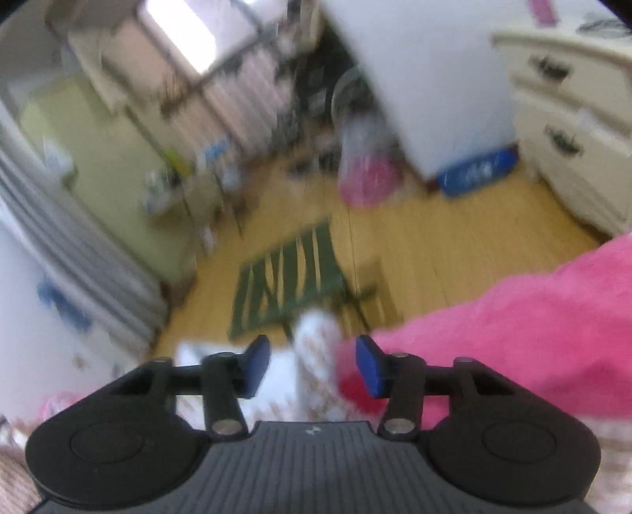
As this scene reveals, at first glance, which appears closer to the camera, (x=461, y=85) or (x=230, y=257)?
(x=461, y=85)

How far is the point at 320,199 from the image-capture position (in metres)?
1.436

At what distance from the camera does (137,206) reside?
4.893 feet

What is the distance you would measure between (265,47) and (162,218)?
1.590m

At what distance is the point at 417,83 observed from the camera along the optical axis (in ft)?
2.507

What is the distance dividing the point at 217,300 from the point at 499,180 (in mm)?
1286

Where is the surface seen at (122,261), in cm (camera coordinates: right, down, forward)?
(-101.0, -5.1, 127.9)

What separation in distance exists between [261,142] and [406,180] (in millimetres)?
1813

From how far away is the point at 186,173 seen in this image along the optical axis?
1.433 m

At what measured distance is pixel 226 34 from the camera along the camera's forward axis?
1751 millimetres

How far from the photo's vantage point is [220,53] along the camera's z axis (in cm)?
187.6

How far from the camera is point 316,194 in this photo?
4.899 feet

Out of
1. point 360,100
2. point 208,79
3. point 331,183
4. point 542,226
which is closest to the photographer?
point 542,226

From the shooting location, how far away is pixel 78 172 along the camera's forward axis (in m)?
1.144

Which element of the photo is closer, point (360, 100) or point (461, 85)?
point (461, 85)

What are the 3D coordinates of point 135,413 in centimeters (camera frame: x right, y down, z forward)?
(-4.2, 3.2, 5.2)

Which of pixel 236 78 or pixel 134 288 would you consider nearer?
pixel 134 288

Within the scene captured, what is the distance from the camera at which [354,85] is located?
1.101 metres

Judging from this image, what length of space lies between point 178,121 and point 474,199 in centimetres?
245.7

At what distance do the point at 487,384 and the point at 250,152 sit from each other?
2826 millimetres

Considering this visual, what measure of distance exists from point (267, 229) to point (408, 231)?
0.814 meters

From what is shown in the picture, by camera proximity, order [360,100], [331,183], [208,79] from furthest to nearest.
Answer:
[208,79] → [331,183] → [360,100]

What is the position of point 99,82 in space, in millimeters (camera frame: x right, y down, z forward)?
(-1450, -1254, 1232)
